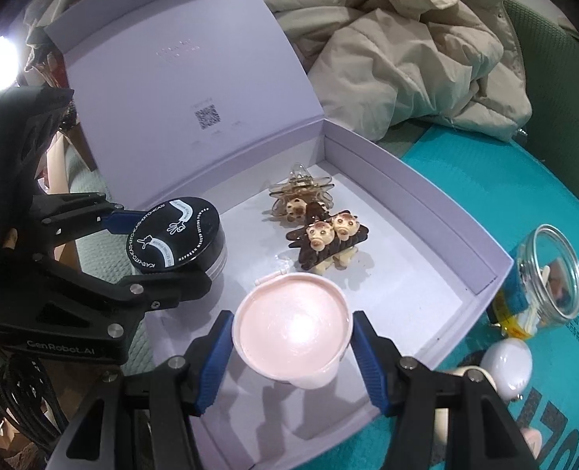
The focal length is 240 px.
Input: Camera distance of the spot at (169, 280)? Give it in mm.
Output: ~111 mm.
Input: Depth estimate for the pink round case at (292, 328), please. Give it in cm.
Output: ~10.3 cm.
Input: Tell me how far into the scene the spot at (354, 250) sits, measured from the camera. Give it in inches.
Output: ~7.3 in.
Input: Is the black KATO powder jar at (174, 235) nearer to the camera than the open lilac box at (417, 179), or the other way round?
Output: The black KATO powder jar.
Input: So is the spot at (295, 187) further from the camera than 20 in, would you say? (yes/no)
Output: No.
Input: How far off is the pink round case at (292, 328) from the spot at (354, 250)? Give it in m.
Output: ~0.101 m.
